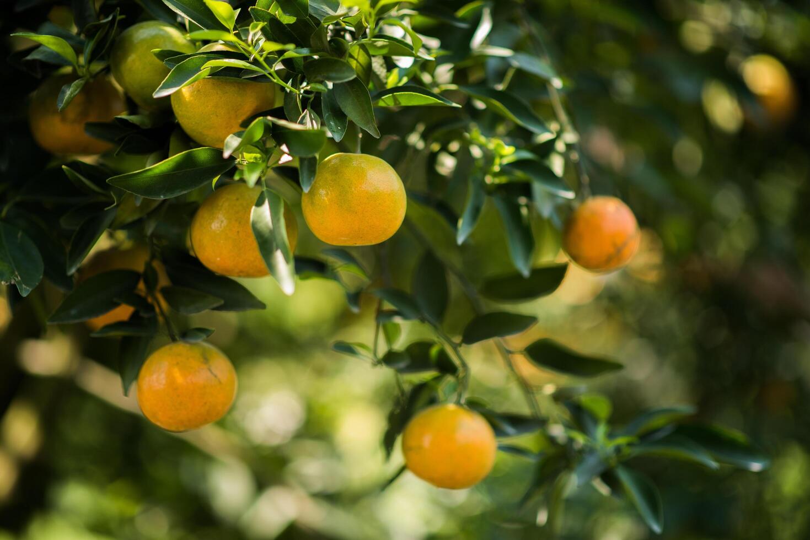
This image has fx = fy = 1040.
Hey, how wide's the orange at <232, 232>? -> 63 mm
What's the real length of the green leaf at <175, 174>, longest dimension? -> 71 mm
